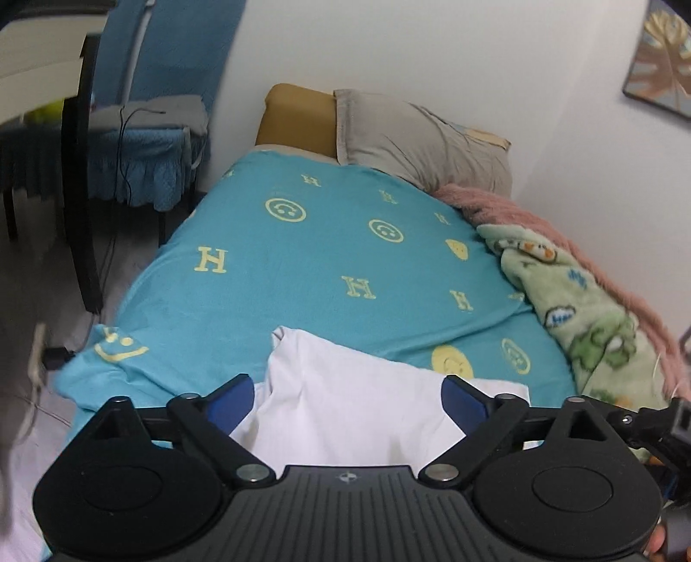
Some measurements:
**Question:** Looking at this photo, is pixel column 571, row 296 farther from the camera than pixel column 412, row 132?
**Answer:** nope

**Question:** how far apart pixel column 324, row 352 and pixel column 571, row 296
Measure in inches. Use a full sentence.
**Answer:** From pixel column 324, row 352 to pixel column 571, row 296 it is 23.9 inches.

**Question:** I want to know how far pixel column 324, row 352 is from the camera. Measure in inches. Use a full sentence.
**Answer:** In camera coordinates, pixel column 324, row 352 has a depth of 10.9 inches.

